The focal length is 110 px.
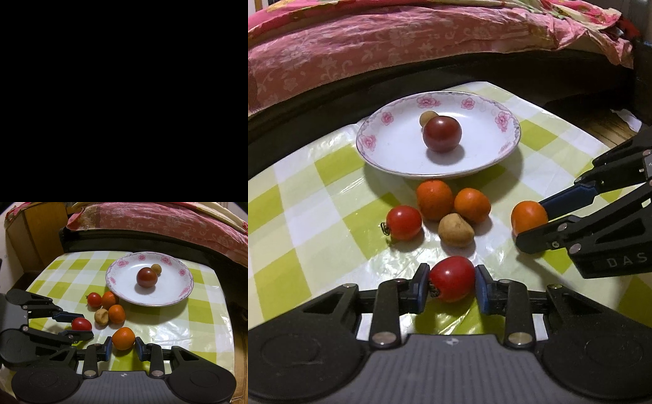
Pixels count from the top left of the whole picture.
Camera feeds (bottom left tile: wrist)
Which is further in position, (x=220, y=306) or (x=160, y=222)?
(x=160, y=222)

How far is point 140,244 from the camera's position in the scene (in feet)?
1.003

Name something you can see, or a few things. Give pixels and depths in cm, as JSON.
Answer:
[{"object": "orange", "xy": [123, 338], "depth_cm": 13.7}]

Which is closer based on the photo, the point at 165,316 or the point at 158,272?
the point at 165,316

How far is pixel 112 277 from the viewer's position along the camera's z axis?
9.37 inches

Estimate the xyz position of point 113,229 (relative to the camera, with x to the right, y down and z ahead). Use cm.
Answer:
(-3.5, -26.5, 30.1)

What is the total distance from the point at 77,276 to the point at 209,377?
1.089 feet

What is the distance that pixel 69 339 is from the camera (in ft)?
0.450

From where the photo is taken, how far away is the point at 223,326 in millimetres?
163

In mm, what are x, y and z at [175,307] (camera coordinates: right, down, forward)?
(99, -8, 206)

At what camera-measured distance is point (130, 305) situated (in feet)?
0.719

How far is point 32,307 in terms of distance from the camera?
12.7 cm

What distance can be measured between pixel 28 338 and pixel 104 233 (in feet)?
1.227

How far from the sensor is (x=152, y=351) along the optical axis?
0.086 m

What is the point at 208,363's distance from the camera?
0.179 feet

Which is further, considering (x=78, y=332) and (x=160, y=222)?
(x=160, y=222)

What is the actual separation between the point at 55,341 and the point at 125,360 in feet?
0.333

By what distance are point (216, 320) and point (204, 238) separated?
0.777 feet
